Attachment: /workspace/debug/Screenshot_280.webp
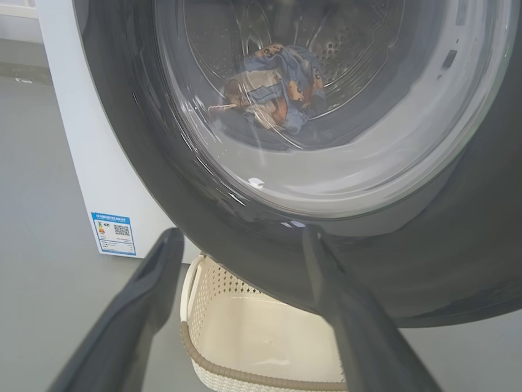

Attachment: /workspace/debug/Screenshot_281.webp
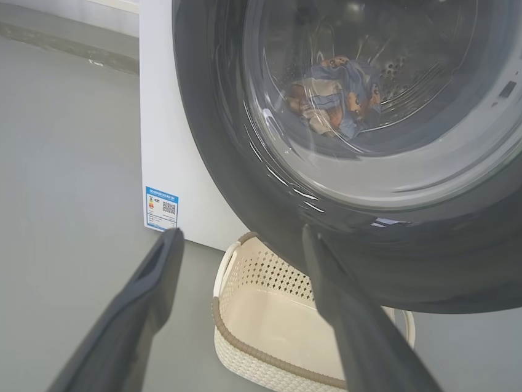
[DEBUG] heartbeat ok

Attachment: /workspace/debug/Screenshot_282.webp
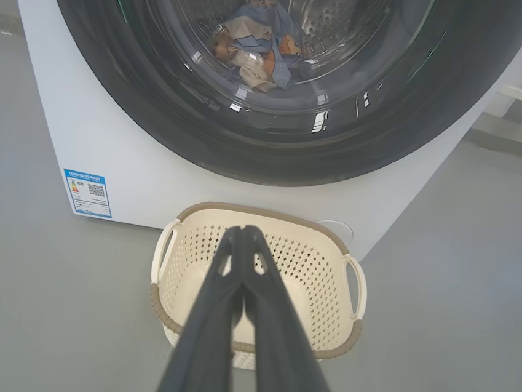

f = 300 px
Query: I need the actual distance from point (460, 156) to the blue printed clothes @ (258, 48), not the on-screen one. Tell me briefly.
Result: Looks like 1055 millimeters.
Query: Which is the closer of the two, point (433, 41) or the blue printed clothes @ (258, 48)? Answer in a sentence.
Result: Point (433, 41) is closer to the camera.
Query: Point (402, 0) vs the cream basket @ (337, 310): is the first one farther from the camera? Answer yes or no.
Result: no
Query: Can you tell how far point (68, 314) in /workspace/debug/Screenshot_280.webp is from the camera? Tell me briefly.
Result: 478 millimeters.
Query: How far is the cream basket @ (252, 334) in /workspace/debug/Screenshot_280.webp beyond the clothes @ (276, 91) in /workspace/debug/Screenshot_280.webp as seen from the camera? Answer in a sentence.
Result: I'd say 94 millimeters.
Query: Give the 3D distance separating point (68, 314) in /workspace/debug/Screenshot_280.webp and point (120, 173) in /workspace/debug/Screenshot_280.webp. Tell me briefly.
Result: 255 millimeters
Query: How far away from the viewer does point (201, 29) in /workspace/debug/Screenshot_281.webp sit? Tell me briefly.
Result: Somewhere near 332 millimeters.
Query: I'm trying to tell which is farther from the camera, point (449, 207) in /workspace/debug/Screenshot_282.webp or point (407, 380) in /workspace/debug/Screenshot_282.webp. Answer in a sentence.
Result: Point (449, 207) in /workspace/debug/Screenshot_282.webp is farther.
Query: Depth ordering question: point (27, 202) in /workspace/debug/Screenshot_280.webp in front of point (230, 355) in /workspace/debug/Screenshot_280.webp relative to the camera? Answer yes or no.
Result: no
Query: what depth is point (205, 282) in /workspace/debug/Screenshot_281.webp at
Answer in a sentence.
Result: The depth is 568 millimeters.
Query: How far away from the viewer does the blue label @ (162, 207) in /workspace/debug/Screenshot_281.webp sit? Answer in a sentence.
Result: The depth is 558 millimeters.
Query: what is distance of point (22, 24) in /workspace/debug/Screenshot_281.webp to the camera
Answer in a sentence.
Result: The depth is 1008 millimeters.
